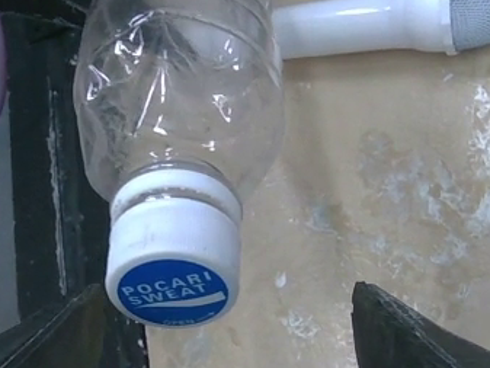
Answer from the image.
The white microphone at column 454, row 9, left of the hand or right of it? That's right.
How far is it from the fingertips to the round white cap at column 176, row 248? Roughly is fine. Something like 4 centimetres.
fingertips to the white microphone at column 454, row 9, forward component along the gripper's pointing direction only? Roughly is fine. Around 20 centimetres to go.
